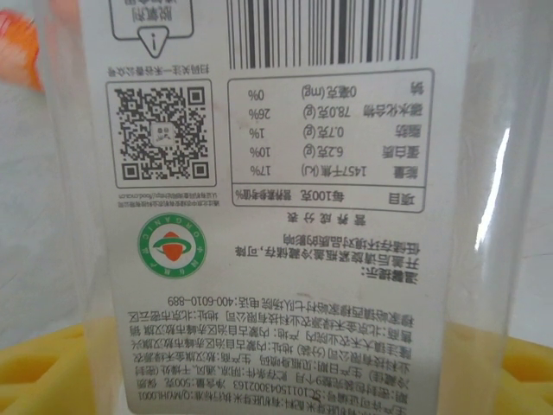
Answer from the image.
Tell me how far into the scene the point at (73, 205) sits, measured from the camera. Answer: 29.8 cm
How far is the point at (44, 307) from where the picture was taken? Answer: 26.0 cm
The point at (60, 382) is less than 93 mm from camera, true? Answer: yes
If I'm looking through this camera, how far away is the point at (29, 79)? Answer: 27.8 cm
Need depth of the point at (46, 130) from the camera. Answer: 30.4 cm
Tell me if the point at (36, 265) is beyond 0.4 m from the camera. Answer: no
